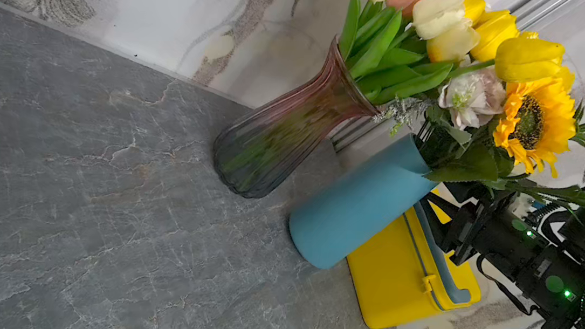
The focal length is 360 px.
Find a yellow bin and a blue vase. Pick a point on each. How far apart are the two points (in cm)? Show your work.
Yellow bin: at (407, 279), depth ≈ 53.9 cm
Blue vase: at (371, 196), depth ≈ 44.8 cm
Difference in the image plane ≈ 14.1 cm
Depth difference = 53.9 - 44.8 = 9.1 cm
Distance = sqrt(difference in the image plane^2 + depth difference^2) = sqrt(14.1^2 + 9.1^2) = 16.8 cm
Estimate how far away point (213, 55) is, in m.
0.513
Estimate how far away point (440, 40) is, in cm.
32.1
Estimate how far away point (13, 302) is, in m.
0.249
